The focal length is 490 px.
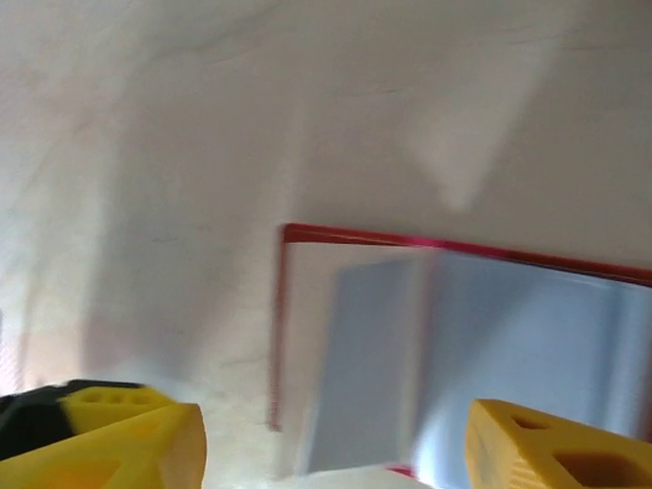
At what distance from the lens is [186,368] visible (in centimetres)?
31.1

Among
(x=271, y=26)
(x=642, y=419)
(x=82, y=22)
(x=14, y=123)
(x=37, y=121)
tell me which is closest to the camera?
(x=642, y=419)

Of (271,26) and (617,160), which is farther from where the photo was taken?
(271,26)

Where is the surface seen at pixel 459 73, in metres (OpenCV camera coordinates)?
(0.052, -0.067, 0.190)

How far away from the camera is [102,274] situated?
1.216ft

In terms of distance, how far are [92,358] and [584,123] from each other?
1.246 ft

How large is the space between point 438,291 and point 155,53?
0.786ft

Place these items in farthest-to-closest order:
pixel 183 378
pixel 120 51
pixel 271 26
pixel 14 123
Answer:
pixel 14 123, pixel 120 51, pixel 183 378, pixel 271 26

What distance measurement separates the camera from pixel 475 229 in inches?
7.48

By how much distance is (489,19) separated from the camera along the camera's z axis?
0.597 feet

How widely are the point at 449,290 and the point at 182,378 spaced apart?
0.198m

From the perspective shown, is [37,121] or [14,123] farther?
[14,123]

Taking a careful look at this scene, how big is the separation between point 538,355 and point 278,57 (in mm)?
184

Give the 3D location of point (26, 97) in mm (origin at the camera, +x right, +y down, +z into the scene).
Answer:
(-271, -133, 437)

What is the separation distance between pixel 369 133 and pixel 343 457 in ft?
0.477

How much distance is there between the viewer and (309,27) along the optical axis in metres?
0.234

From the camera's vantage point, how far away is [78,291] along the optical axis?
0.395 meters

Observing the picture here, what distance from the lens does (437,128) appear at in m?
0.197

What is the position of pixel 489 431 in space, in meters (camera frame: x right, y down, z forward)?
(0.028, 0.032, 0.082)

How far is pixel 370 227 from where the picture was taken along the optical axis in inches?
8.65

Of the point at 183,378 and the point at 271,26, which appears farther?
the point at 183,378

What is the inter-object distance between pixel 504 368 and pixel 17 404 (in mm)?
227

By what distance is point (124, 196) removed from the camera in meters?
0.344
